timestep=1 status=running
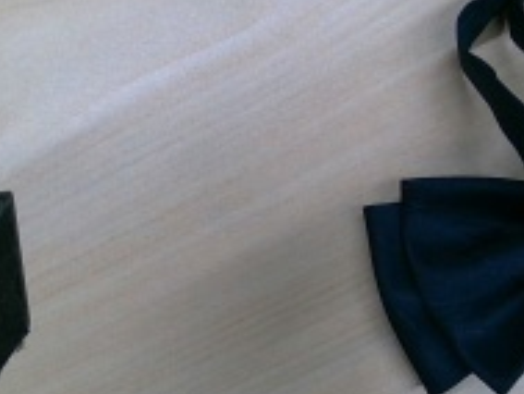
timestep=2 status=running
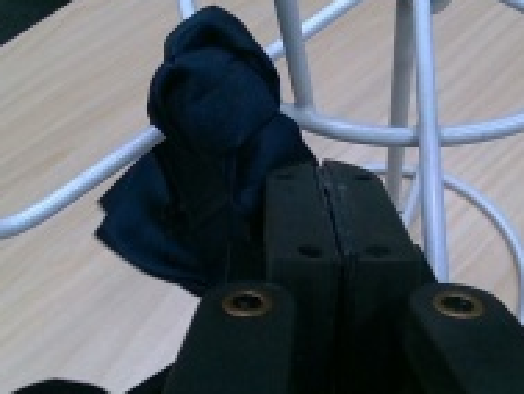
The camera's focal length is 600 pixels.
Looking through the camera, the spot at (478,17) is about 0.39 meters away.
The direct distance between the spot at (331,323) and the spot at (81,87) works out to 0.35 meters.
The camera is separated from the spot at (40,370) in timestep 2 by 0.31 meters.
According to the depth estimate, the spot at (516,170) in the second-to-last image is 0.15 meters from the camera.
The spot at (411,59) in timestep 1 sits 0.16 meters from the camera.
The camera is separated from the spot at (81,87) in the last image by 0.40 meters.
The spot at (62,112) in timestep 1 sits 0.16 meters from the camera.
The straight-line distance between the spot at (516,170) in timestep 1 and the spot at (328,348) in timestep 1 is 0.07 meters.
